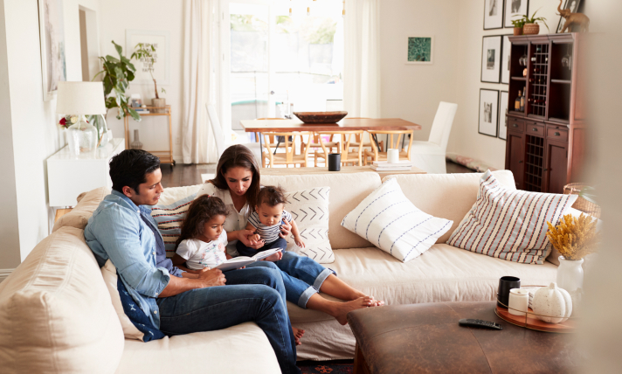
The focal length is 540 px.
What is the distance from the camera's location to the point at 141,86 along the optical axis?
756 cm

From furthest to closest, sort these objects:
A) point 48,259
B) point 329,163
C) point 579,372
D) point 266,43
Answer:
1. point 266,43
2. point 329,163
3. point 48,259
4. point 579,372

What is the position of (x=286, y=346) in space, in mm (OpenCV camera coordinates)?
(-97, 623, 2111)

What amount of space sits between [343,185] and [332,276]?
0.75m

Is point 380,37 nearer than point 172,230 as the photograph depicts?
No

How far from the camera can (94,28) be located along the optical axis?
6.94 meters

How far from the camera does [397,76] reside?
8383mm

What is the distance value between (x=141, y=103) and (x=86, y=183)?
12.1ft

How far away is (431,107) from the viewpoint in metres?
8.51

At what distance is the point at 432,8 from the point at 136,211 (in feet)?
23.9

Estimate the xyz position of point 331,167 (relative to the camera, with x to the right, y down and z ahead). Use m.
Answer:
(0.13, -0.13, 3.49)

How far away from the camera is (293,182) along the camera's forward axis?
10.1 ft

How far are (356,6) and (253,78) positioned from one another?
189 centimetres

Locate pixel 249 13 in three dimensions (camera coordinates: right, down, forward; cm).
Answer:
(-90, -255, 793)

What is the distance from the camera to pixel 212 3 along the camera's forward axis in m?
7.59

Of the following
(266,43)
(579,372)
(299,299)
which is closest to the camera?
(579,372)

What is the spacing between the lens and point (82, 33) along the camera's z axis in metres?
7.00

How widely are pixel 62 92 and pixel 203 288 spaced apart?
2.60 meters

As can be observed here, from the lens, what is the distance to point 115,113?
7469 millimetres

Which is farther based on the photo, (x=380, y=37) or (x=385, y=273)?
(x=380, y=37)

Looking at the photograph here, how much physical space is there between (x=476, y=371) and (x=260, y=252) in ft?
3.89

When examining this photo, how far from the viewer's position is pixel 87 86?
4.06m

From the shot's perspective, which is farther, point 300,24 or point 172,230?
point 300,24
